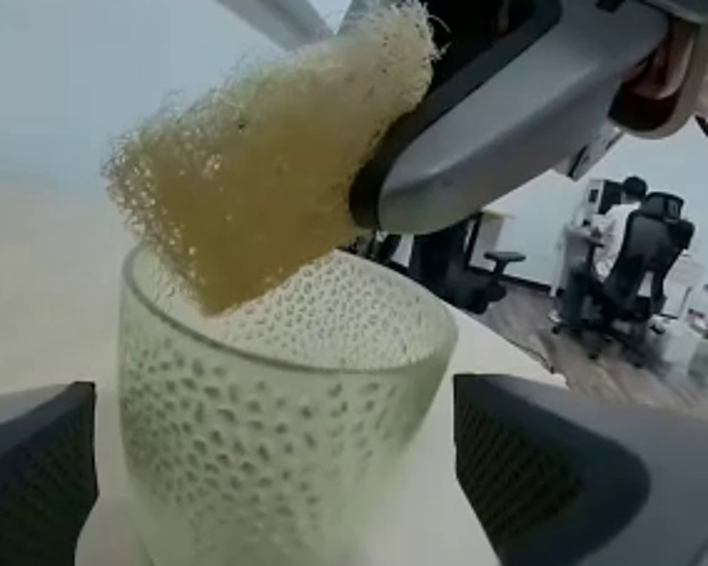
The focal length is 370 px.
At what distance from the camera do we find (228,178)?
68mm

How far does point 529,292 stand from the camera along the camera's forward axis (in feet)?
10.69

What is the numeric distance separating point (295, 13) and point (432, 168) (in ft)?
5.09

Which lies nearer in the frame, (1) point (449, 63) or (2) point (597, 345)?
(1) point (449, 63)

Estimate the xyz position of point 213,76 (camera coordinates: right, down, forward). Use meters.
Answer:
(-0.428, -0.639, 0.992)

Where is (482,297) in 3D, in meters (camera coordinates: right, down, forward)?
(0.530, 0.070, 1.578)

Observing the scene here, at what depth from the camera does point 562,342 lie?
7.670 feet

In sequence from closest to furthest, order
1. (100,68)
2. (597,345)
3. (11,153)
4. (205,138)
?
1. (205,138)
2. (11,153)
3. (100,68)
4. (597,345)

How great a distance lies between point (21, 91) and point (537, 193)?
3472 millimetres

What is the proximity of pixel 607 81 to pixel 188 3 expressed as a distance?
1.11 metres

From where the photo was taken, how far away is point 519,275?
3362 mm

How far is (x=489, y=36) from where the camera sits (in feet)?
0.37

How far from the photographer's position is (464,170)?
0.08 meters

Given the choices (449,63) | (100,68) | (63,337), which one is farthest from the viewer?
(100,68)

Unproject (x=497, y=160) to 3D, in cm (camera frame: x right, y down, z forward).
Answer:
(3.2, -2.6, 8.0)

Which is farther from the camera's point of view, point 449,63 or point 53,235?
point 53,235

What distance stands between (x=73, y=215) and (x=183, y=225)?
1.504ft

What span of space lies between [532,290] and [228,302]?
11.899 feet

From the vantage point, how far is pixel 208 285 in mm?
78

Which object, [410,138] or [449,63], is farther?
[449,63]

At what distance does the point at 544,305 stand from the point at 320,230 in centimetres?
329.4

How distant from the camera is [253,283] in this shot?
83mm

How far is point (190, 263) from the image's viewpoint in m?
0.07
